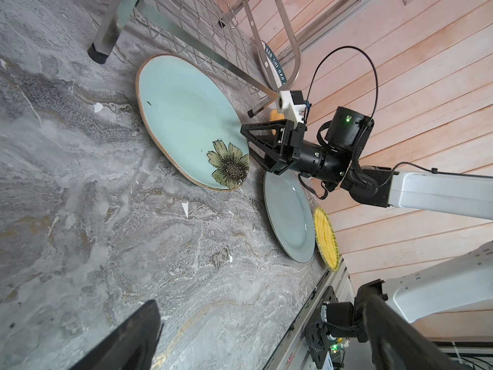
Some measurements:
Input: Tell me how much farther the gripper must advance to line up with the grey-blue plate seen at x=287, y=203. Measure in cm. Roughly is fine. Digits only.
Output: 36
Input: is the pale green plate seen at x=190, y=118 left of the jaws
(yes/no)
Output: yes
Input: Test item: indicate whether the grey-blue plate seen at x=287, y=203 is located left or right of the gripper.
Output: right
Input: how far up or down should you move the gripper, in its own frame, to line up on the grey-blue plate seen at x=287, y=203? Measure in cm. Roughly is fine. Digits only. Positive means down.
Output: 16
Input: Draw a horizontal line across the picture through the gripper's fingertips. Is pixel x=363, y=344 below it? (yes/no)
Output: yes
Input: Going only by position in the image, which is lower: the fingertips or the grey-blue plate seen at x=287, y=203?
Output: the fingertips
